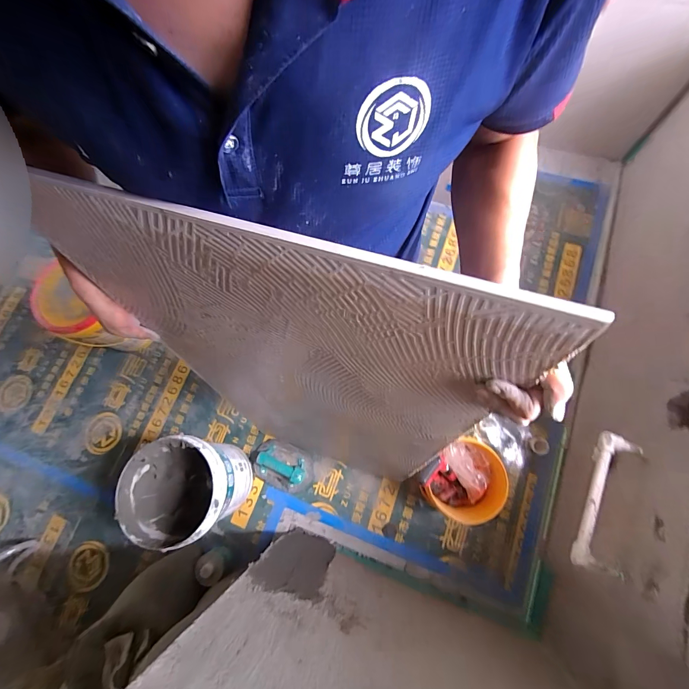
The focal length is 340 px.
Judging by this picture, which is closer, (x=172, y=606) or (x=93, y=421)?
(x=172, y=606)

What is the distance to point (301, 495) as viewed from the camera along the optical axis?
4.212 ft

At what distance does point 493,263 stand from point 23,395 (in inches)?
79.56

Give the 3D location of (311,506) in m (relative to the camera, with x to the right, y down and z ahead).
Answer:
(-0.124, 0.607, 1.284)

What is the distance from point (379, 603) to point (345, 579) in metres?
0.114

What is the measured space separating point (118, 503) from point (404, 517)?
93.3cm

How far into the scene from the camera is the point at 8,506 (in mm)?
1379

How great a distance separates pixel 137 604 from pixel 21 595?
65.0 centimetres

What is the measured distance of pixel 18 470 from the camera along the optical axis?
141.6 cm

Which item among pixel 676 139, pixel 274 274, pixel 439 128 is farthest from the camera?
pixel 676 139

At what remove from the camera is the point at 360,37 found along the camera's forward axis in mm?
176

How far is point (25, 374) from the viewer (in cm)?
158.1

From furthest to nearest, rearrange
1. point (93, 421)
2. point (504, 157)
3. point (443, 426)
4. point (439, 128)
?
point (93, 421)
point (443, 426)
point (504, 157)
point (439, 128)

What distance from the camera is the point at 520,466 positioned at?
1.273m

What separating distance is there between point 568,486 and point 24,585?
2.028 m

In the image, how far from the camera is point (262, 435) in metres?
1.390

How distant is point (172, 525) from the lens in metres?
1.130

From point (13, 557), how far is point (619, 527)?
2.033 meters

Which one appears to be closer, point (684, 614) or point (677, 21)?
point (684, 614)

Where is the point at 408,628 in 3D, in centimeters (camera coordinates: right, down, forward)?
(15.0, 66.8, 80.6)

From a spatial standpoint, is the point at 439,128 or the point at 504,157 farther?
the point at 504,157

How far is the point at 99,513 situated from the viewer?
4.404 ft

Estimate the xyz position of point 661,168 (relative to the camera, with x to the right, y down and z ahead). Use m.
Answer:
(1.121, -0.622, 1.212)
